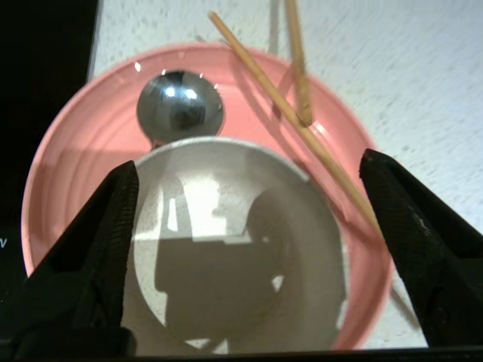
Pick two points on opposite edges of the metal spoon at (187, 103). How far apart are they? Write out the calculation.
Physical span ≈ 5.1 cm
Edges: (136, 114), (219, 97)
Span in pixels = √((219 - 136)² + (114 - 97)²) = 85 px
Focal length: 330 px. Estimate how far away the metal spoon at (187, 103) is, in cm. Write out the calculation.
Depth = focal length × physical span / span in pixels = 330 × 5.1 / 85 = 19.8 cm
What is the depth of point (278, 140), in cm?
21.5
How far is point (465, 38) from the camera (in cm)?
28.2
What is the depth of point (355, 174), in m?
0.21
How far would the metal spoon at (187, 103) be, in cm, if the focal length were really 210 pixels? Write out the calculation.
Depth = focal length × physical span / span in pixels = 210 × 5.1 / 85 = 12.6 cm
